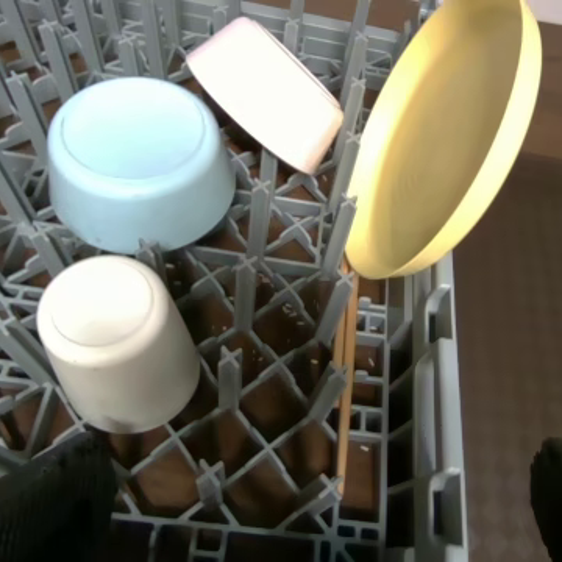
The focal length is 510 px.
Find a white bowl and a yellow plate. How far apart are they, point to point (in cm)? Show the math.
White bowl: at (253, 77), depth ≈ 31.4 cm
Yellow plate: at (445, 131), depth ≈ 32.4 cm
Gap across the image ≈ 12.5 cm
Depth gap = 32.4 − 31.4 = 1.0 cm
Straight-line distance = √(gap across the image² + depth gap²) = √(12.5² + 1.0²) = 12.5 cm
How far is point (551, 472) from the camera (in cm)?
8.9
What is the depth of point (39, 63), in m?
0.425
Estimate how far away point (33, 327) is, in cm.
31.2
